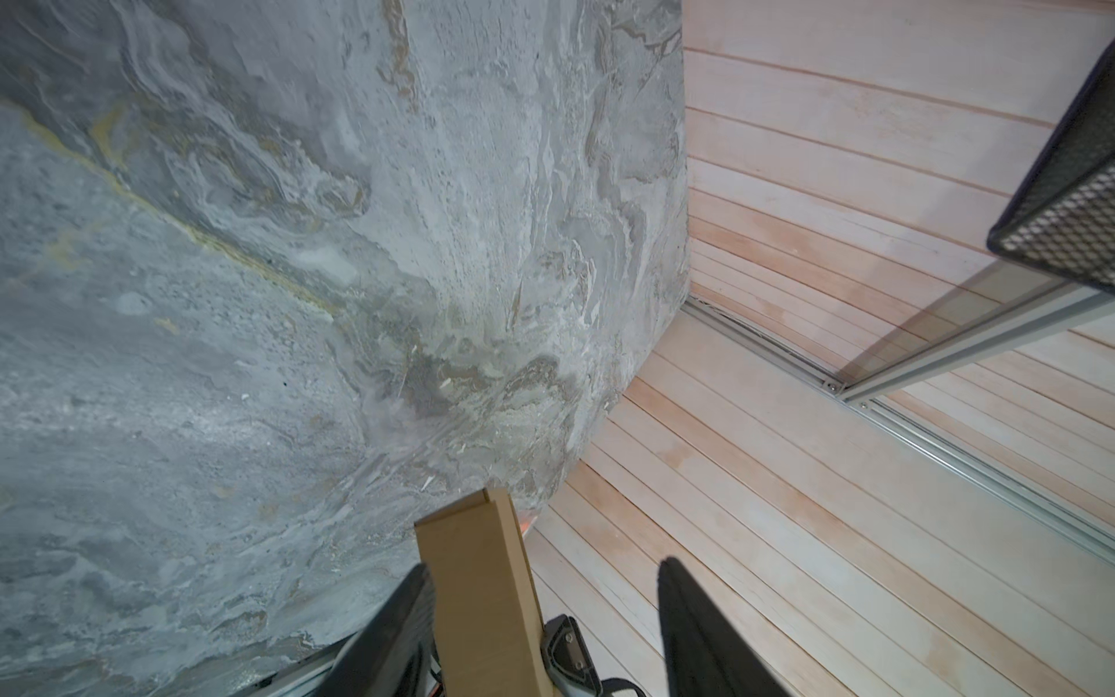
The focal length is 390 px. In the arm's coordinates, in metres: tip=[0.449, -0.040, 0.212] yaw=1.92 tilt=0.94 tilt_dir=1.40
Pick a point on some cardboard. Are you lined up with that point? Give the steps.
Cardboard: pixel (470, 541)
Where the gripper would land, going straight down: (216, 251)
Gap right in the image ≈ 0.007 m
Gap up in the image ≈ -0.141 m
Image right, in the arm's axes = (cos(yaw), sin(yaw)) = (cos(1.92), sin(1.92)) = (-0.342, 0.940)
Image up, in the arm's axes = (-sin(yaw), cos(yaw)) = (-0.940, -0.342)
Move = gap right × image right + gap up × image up = 0.007 × (-0.342, 0.940) + (-0.141) × (-0.940, -0.342) = (0.130, 0.055) m
New position = tip + move = (0.449, -0.040) + (0.130, 0.055) = (0.579, 0.015) m
Distance to move = √(0.130² + 0.055²) = 0.141 m
Lined up (within 0.02 m)? 0.141 ≥ 0.02, so no
